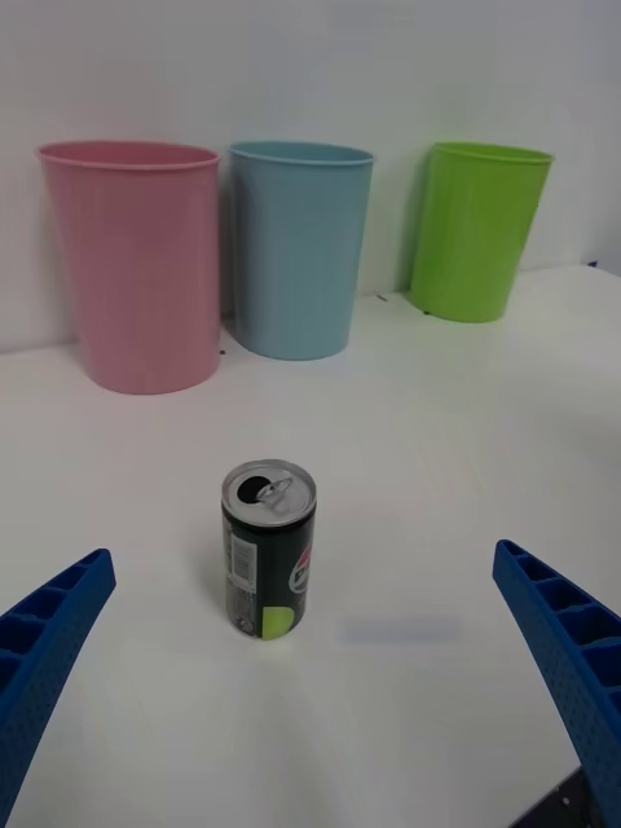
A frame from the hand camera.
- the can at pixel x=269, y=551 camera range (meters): 0.27
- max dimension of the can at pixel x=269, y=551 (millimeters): 112
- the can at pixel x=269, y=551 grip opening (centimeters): 5
